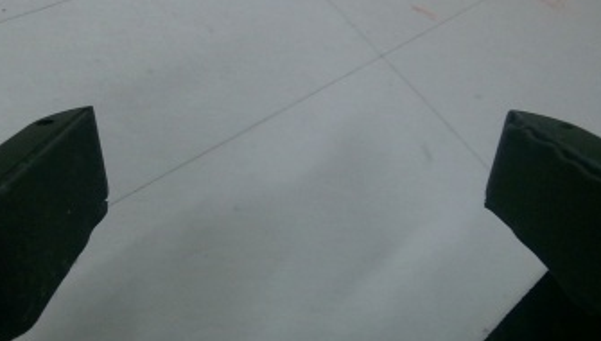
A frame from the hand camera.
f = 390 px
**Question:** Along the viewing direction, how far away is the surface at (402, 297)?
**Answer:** about 13.6 cm

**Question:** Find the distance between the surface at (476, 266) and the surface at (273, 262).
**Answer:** about 7.5 cm

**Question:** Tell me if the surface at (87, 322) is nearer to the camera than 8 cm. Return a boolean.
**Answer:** false

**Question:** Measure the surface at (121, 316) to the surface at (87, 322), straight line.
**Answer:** about 0.9 cm

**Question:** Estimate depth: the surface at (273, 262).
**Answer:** about 13.1 cm

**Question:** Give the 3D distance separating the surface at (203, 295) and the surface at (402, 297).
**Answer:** about 6.7 cm

